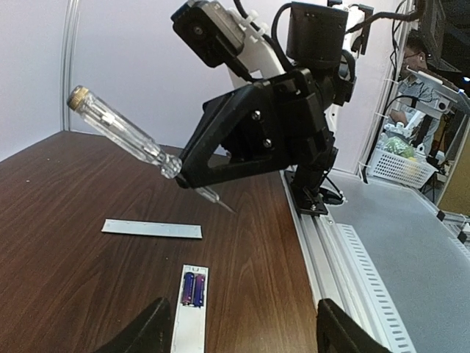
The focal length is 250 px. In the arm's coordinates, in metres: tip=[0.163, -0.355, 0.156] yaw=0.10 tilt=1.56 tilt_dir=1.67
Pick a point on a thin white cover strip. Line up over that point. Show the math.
Thin white cover strip: pixel (150, 229)
Going straight down, the gripper lands: below the image
Gap right in the image ≈ -0.115 m
Gap up in the image ≈ 0.226 m
Image right, in the arm's axes = (cos(yaw), sin(yaw)) = (cos(0.10), sin(0.10)) = (0.995, 0.100)
Image up, in the arm's axes = (-sin(yaw), cos(yaw)) = (-0.100, 0.995)
Move = gap right × image right + gap up × image up = -0.115 × (0.995, 0.100) + 0.226 × (-0.100, 0.995) = (-0.137, 0.213) m
Goal = tip + move = (0.163, -0.355) + (-0.137, 0.213) = (0.026, -0.142) m
Length of the move = √((-0.137)² + 0.213²) = 0.253 m
Already lined up (within 0.02 m)? 0.253 ≥ 0.02, so no
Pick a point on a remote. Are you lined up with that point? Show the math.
Remote: pixel (188, 323)
Going straight down, the gripper lands: below the image
Gap right in the image ≈ -0.031 m
Gap up in the image ≈ 0.069 m
Image right, in the arm's axes = (cos(yaw), sin(yaw)) = (cos(0.10), sin(0.10)) = (0.995, 0.100)
Image up, in the arm's axes = (-sin(yaw), cos(yaw)) = (-0.100, 0.995)
Move = gap right × image right + gap up × image up = -0.031 × (0.995, 0.100) + 0.069 × (-0.100, 0.995) = (-0.038, 0.066) m
Goal = tip + move = (0.163, -0.355) + (-0.038, 0.066) = (0.125, -0.289) m
Length of the move = √((-0.038)² + 0.066²) = 0.076 m
Lined up (within 0.02 m)? 0.076 ≥ 0.02, so no
